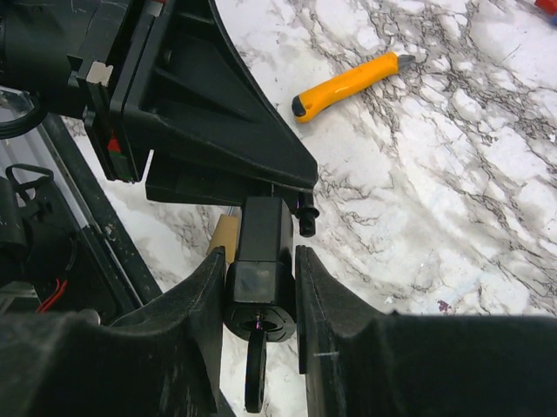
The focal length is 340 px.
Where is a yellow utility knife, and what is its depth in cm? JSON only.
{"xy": [308, 103], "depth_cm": 35.2}
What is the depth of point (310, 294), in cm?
9.6
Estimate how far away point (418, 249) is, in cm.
31.8
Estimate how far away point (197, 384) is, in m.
0.086
